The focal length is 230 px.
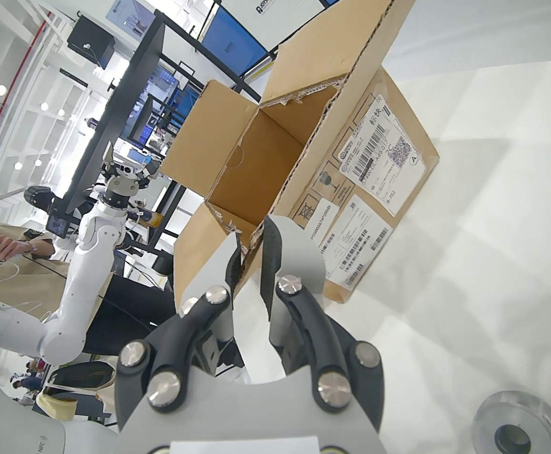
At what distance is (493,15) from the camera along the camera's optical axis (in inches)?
38.53

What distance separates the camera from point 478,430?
178 millimetres

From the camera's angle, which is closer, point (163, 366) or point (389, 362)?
point (163, 366)

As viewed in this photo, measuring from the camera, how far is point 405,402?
0.753 feet

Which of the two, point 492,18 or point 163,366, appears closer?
point 163,366

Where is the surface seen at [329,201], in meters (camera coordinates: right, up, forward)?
(0.056, 0.026, 0.239)

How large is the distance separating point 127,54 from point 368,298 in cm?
449.9

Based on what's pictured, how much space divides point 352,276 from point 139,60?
93.5 cm

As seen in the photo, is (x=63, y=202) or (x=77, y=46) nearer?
(x=63, y=202)

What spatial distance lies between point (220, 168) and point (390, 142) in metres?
0.340

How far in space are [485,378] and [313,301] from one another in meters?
0.225

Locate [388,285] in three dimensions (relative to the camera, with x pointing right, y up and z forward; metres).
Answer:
(0.138, -0.072, 0.288)

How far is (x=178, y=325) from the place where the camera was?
0.072 metres

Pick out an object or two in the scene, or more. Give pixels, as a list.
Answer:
- clear plastic ring (516, 409)

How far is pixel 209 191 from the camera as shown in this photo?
1.601 ft

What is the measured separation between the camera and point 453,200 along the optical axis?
10.45 inches

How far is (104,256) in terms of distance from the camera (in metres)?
0.571

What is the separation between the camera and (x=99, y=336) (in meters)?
0.759
